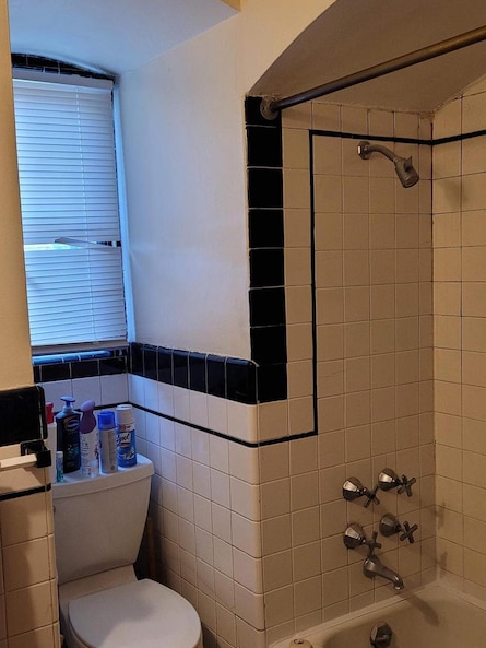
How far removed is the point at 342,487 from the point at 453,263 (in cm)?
82

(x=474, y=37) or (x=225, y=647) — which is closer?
(x=474, y=37)

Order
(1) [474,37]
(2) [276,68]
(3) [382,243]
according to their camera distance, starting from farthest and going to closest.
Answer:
(3) [382,243], (2) [276,68], (1) [474,37]

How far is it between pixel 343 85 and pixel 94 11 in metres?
0.83

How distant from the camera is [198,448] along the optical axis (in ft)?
7.25

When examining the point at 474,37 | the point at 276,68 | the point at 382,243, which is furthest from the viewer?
the point at 382,243

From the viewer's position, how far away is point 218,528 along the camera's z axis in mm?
2139

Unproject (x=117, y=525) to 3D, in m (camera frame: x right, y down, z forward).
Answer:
(-0.42, 0.67, 2.25)

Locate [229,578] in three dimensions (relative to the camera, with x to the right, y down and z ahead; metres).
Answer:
(-0.04, 0.79, 2.11)

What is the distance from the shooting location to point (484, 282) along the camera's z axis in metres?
2.20

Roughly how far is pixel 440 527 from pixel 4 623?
1.49m

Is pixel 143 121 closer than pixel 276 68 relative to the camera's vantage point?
No

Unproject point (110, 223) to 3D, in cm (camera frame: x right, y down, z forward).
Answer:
(-51, -38, 261)

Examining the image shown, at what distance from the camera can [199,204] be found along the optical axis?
2.14 meters

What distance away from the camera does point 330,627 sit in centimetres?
210

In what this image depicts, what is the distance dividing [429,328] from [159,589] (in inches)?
49.1

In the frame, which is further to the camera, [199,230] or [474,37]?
[199,230]

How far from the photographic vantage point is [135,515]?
229 cm

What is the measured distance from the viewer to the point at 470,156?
2.22 metres

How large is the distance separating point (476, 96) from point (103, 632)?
1968 mm

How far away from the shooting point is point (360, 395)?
2.18m

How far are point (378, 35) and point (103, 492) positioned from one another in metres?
1.58

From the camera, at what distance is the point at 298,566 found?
6.76ft
